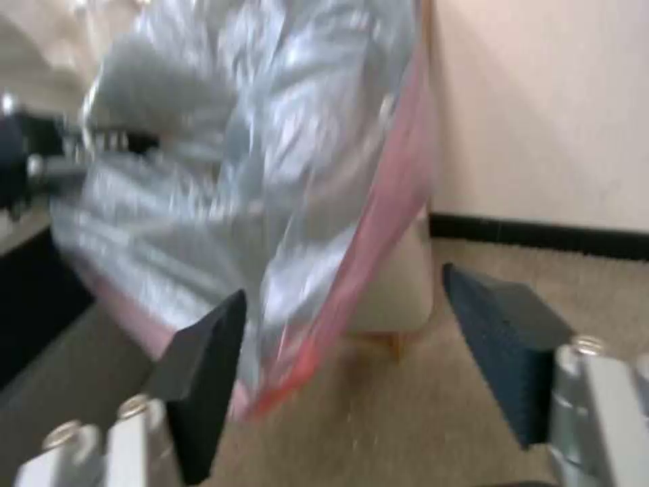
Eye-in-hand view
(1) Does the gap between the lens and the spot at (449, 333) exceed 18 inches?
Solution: Yes.
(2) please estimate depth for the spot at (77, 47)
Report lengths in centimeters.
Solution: About 42.6 centimeters from the camera.
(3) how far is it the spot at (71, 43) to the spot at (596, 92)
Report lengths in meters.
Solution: 0.844 meters
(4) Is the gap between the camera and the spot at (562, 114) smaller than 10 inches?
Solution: No.
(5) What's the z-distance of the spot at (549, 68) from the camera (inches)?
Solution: Roughly 24.1 inches from the viewpoint.
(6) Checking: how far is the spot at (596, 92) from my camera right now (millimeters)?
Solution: 599 millimeters or so.
